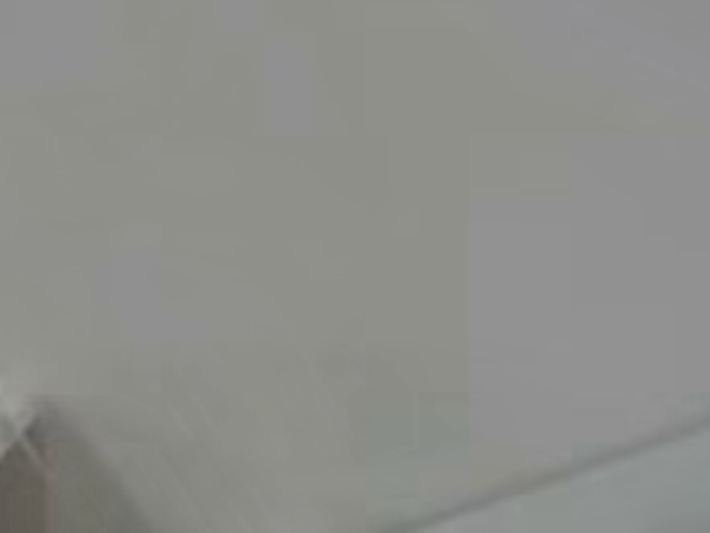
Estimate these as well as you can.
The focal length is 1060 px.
Q1. How far off is the surface at (277, 345) from whoever took this picture?
A1. approximately 74.9 cm

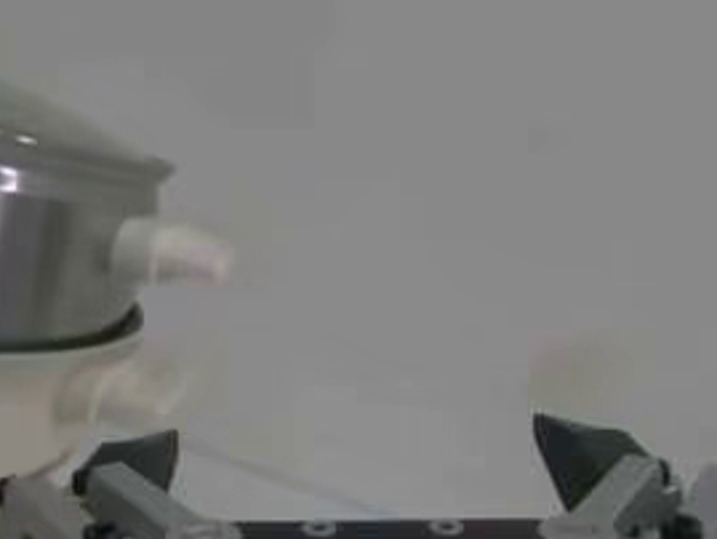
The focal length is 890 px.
Q2. How far off is the surface at (174, 65) from whoever took this picture?
A2. approximately 67.4 cm

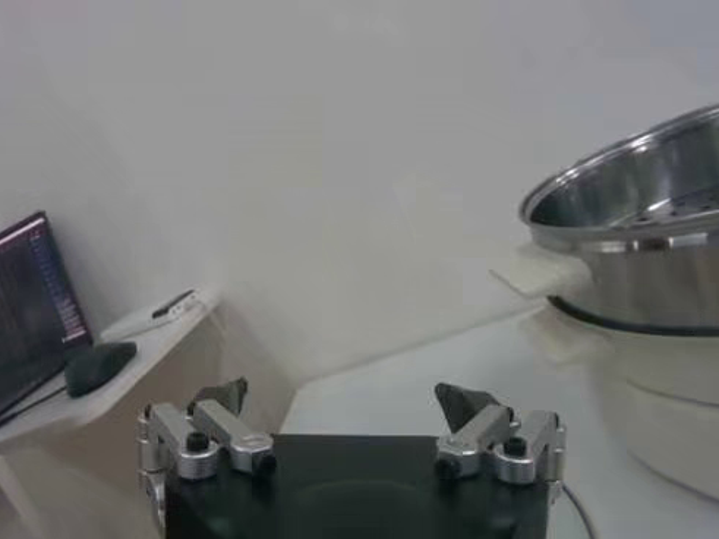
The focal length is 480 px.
Q3. How far off is the surface at (669, 484) from whoever took this picture?
A3. approximately 38.2 cm

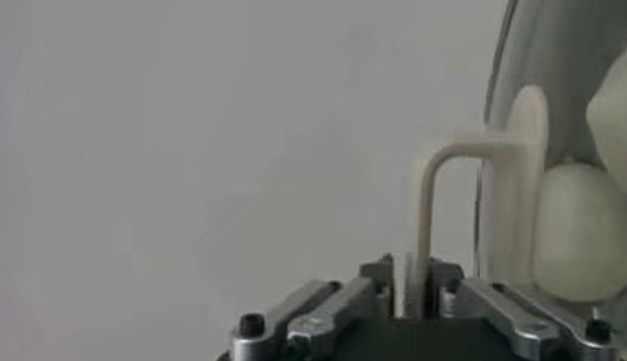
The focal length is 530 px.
Q4. How far off is the surface at (5, 272) from whoever took this picture?
A4. approximately 58.4 cm

